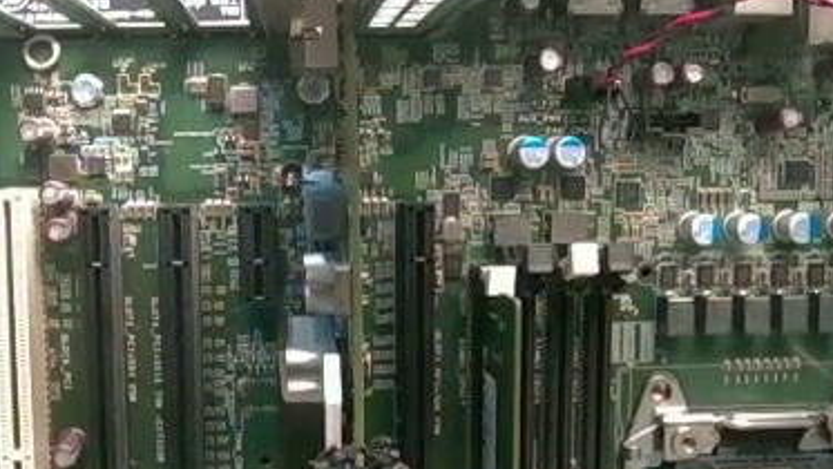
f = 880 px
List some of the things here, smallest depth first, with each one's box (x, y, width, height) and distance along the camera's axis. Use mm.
- cylindrical capacitor: [507, 134, 45, 38], 224 mm
- cylindrical capacitor: [51, 427, 36, 42], 225 mm
- cylindrical capacitor: [724, 210, 38, 36], 227 mm
- cylindrical capacitor: [677, 210, 40, 38], 227 mm
- cylindrical capacitor: [773, 210, 42, 36], 228 mm

